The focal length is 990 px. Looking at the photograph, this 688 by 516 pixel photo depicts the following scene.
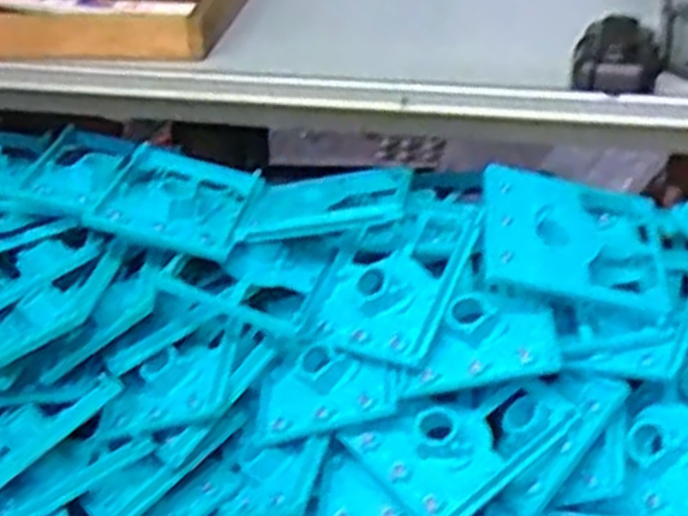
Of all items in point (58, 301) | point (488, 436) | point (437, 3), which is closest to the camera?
point (488, 436)

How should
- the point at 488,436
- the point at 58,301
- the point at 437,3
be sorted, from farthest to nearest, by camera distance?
the point at 437,3, the point at 58,301, the point at 488,436

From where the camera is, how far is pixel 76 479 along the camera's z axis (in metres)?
0.63

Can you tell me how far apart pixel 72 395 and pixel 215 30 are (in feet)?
0.91

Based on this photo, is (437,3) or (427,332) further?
(437,3)

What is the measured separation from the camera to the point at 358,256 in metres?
0.69

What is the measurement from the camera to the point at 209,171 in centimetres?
73.7

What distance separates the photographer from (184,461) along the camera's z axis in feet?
2.11

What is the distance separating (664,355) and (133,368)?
1.113ft

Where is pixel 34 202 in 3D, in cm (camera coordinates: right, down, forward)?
(-22.4, -4.0, 70.9)

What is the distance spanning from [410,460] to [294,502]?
79 millimetres

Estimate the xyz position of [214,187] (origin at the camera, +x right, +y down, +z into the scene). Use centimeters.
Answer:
(-9.5, -5.2, 71.8)

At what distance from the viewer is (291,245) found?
0.68 metres

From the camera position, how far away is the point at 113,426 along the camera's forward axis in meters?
0.66

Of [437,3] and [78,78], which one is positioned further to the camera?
[437,3]

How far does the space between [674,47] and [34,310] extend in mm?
463

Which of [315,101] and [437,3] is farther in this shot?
[437,3]

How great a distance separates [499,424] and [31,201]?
1.197 feet

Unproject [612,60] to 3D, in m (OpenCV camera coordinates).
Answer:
(0.163, -0.120, 0.601)

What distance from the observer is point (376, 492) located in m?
0.65

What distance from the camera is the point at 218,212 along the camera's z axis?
0.69 m

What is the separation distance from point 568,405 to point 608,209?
5.59 inches

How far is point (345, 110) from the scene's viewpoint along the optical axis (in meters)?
0.64
